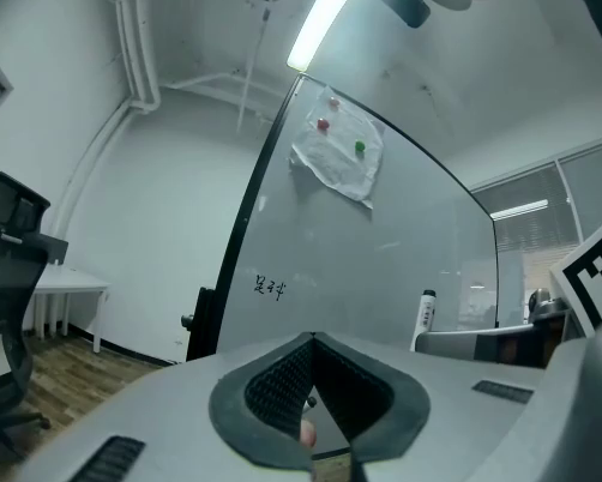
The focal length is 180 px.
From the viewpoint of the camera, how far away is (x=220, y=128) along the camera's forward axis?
2.115m

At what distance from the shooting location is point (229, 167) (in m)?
2.089

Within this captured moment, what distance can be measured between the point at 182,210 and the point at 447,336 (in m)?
2.258

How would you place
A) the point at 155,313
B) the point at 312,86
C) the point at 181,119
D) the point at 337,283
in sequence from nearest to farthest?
the point at 337,283
the point at 312,86
the point at 155,313
the point at 181,119

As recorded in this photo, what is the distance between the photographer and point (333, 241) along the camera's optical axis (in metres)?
0.323

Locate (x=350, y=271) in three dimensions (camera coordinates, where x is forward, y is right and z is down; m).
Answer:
(0.323, 0.092, 0.057)

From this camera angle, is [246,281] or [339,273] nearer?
[246,281]

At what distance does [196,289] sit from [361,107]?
2.025m

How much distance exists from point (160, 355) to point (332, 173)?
2.335 m

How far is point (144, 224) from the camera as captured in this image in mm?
1622

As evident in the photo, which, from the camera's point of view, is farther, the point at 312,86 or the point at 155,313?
the point at 155,313

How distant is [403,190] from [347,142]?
0.193 m

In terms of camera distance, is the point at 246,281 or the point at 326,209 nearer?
the point at 246,281

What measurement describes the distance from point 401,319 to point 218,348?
362 mm

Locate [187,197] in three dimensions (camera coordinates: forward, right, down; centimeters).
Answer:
(185.0, -128.1, -49.5)

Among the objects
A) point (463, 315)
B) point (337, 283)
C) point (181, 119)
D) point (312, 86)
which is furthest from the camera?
point (181, 119)

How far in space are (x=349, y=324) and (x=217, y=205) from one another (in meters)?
2.037

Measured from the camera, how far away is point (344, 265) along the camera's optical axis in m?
0.321

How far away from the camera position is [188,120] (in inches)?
77.33

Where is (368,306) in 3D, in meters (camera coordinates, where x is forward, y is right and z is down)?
(0.324, 0.130, 0.127)

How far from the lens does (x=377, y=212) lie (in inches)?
14.67

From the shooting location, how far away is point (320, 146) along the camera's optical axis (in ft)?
1.163

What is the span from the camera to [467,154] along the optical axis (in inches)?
59.68
